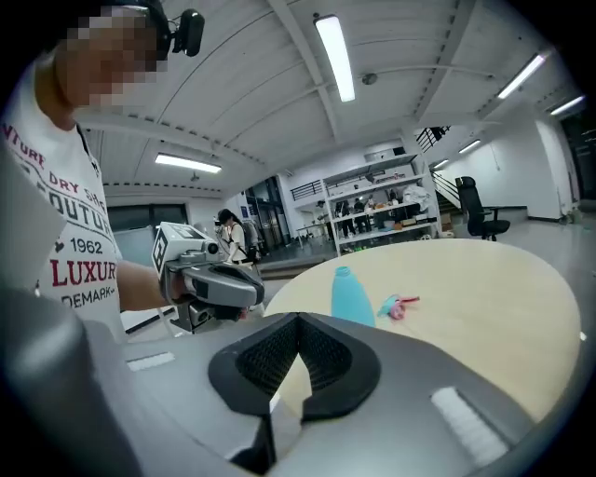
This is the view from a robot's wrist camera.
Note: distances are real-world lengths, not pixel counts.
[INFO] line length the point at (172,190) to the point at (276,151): 272 cm
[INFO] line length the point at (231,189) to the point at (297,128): 269 cm
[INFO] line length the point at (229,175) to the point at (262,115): 204 cm
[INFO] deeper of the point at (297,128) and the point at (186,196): the point at (186,196)
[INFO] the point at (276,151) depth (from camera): 286 cm
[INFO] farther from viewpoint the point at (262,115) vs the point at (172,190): the point at (172,190)
